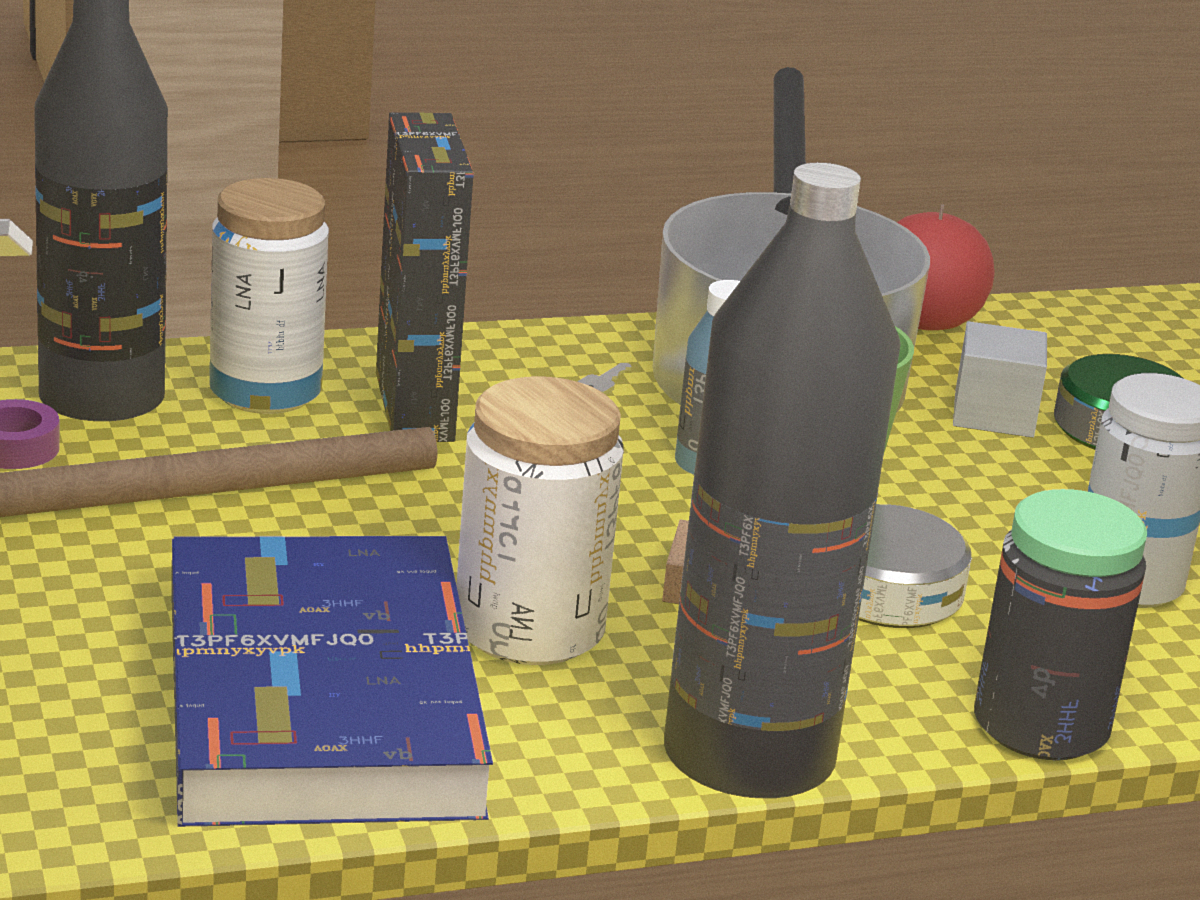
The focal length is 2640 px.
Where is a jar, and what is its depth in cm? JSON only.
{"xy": [539, 519], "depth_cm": 133.8}
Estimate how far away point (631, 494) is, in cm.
156.0
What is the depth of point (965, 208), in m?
3.98
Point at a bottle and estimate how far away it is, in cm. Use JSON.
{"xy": [783, 504], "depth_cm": 121.9}
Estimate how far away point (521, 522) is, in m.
1.34
